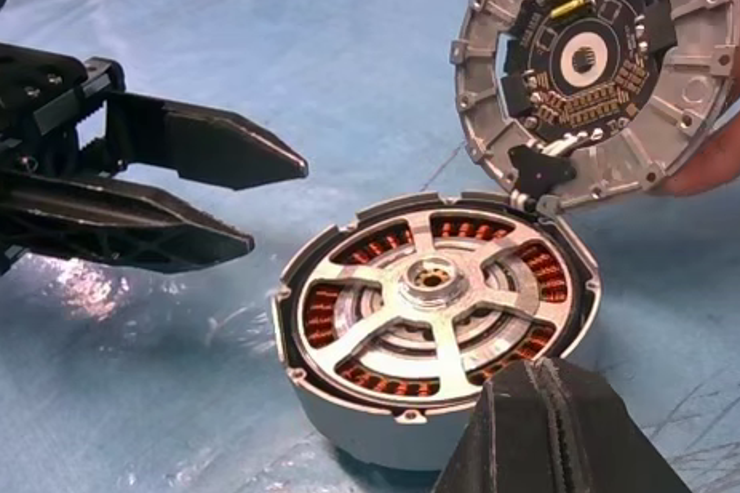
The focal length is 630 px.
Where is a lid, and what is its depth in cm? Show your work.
Pixel: (598, 53)
Edges: (456, 68), (732, 68)
Size in the image = 732 − 456 = 276 px
True size ≈ 8.1 cm
Distance = focal length × true size / size in the image = 630 × 8.1 / 276 = 18.5 cm
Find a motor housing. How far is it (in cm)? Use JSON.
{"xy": [377, 436], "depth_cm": 15.9}
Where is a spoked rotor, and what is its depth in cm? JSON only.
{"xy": [435, 306], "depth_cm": 17.6}
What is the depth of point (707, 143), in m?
0.190
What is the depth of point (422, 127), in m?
0.299
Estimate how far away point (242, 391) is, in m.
0.206
